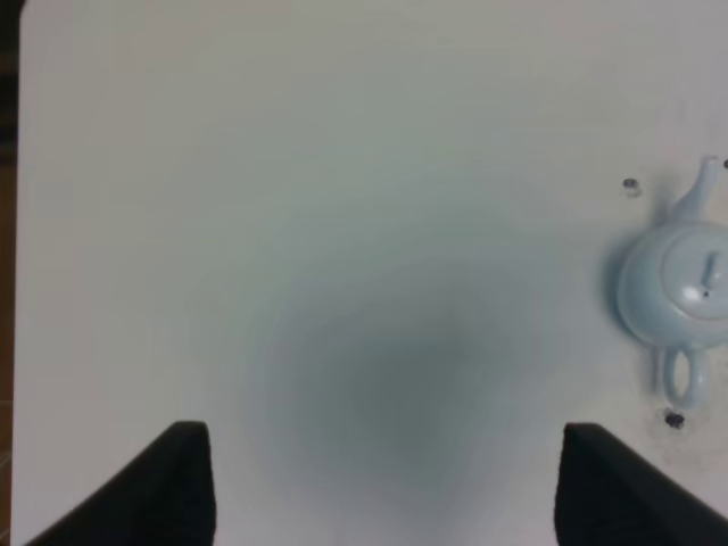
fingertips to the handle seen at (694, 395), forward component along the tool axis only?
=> Roughly 253 millimetres.
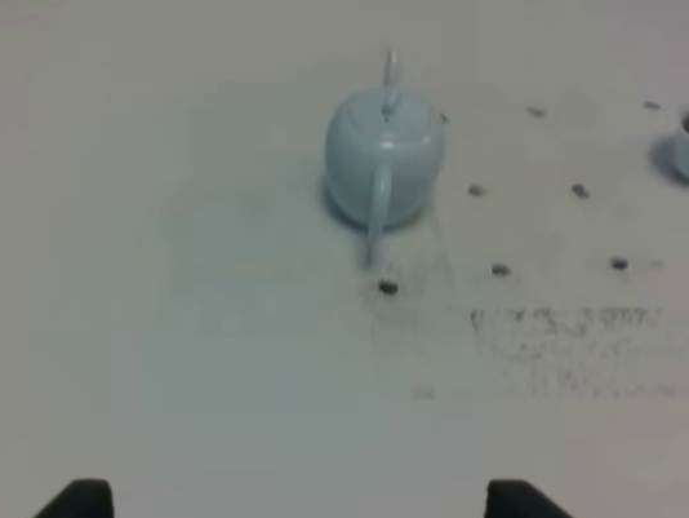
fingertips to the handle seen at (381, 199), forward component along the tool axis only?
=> Roughly 322 millimetres.
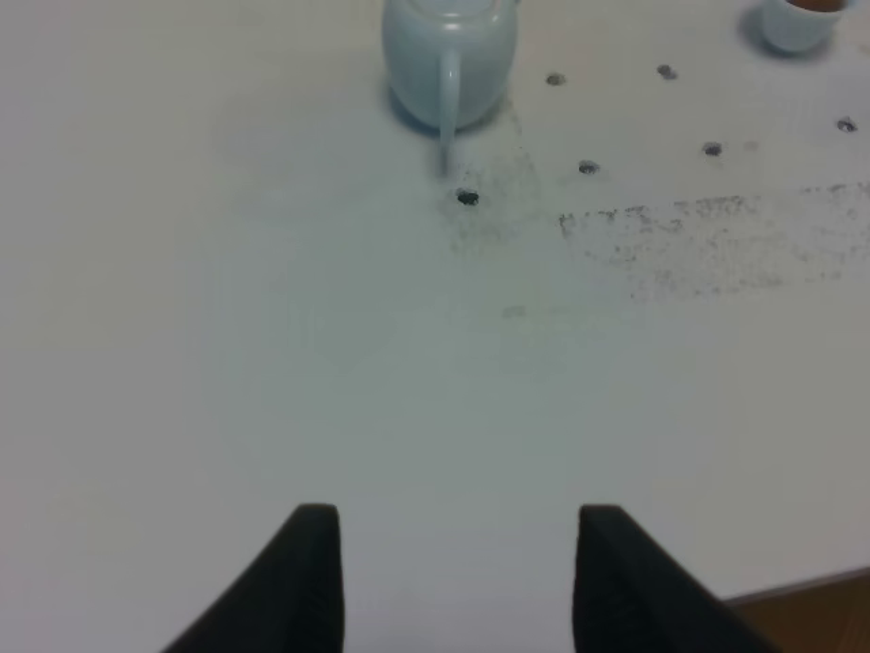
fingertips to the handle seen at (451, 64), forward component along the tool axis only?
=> Roughly 319 millimetres.
